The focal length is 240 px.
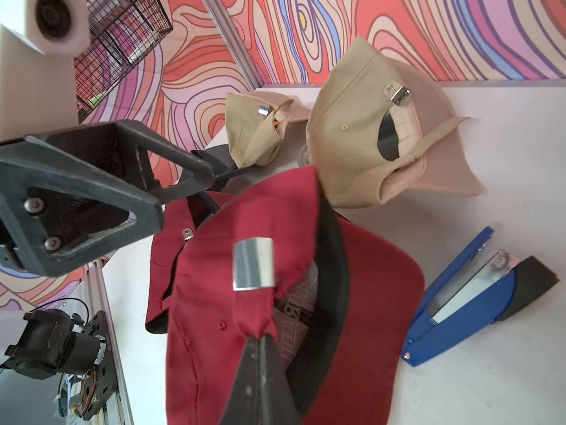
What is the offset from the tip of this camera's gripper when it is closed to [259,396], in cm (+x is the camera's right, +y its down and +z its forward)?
(0.1, -0.4, -3.0)

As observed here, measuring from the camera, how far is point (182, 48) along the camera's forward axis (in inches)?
25.26

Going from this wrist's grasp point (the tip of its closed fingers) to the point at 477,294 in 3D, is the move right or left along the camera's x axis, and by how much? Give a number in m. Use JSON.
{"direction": "right", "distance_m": 0.191}

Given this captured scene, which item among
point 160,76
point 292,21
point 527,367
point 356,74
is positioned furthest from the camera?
point 160,76

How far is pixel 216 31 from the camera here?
0.682m

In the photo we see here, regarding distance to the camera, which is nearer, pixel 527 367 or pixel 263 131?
pixel 527 367

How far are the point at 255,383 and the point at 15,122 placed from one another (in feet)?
0.598

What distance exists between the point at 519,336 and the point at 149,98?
809 millimetres

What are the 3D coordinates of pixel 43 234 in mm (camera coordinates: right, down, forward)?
(-133, 11, 120)

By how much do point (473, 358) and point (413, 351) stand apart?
5.3 centimetres

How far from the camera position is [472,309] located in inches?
9.36

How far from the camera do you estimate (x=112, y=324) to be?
0.485m

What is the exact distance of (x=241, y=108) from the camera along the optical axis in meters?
0.533

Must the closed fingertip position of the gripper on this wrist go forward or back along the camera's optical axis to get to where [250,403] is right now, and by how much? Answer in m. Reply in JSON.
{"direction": "back", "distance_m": 0.034}

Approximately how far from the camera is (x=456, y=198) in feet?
1.073

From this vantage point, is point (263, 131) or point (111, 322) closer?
point (263, 131)

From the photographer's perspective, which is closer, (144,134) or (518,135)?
(144,134)

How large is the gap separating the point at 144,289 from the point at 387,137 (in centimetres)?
54.0

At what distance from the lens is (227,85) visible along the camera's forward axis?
75.5 cm

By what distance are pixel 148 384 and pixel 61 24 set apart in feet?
1.459

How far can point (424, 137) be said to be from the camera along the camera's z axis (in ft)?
1.064

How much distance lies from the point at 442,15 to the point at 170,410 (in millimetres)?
566

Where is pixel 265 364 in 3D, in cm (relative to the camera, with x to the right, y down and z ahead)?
(-0.6, 4.3, 7.2)

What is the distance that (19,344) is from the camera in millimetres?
336

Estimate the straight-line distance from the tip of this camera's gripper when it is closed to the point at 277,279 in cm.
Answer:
2.8

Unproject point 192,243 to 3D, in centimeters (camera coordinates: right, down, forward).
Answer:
(-5.8, 1.8, 14.5)

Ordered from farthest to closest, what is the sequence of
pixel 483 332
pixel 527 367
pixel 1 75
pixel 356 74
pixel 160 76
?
1. pixel 160 76
2. pixel 356 74
3. pixel 483 332
4. pixel 527 367
5. pixel 1 75
